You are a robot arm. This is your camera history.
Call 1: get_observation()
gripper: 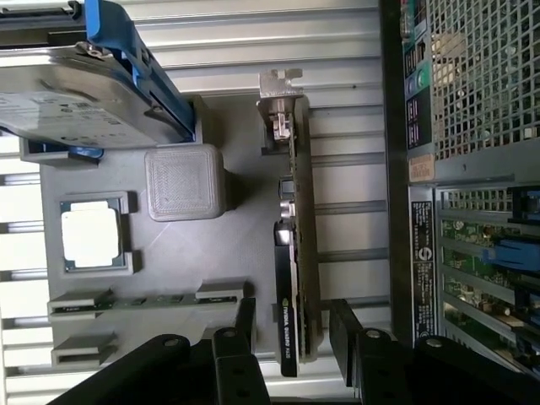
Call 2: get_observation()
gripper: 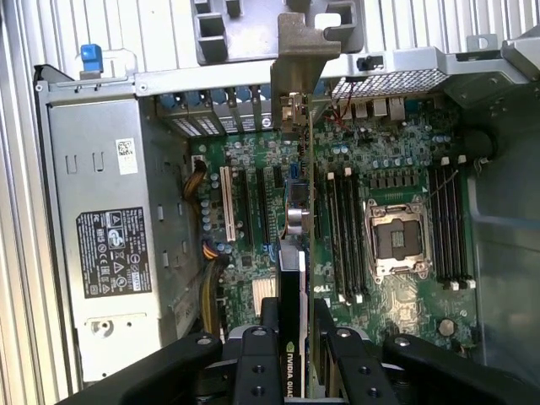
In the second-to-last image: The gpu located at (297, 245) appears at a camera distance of 7.7 in.
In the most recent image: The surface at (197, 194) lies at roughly 15.3 in from the camera.
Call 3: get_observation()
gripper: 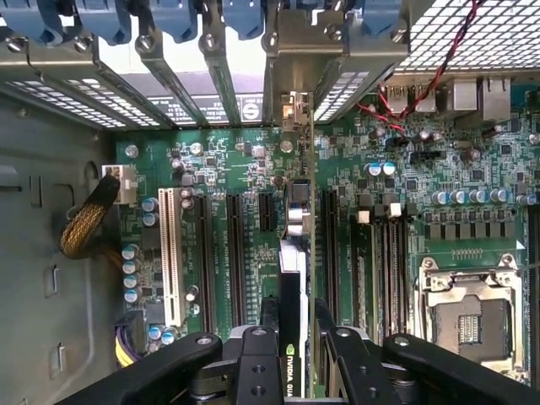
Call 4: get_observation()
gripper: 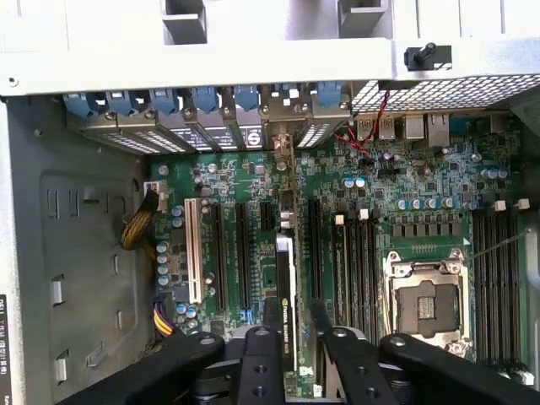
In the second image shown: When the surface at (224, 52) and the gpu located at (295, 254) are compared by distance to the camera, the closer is the gpu located at (295, 254).
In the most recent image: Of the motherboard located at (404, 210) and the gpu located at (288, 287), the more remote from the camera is the motherboard.
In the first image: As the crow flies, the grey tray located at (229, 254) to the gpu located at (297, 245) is 3.4 in.
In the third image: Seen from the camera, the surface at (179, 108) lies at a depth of 6.6 in.
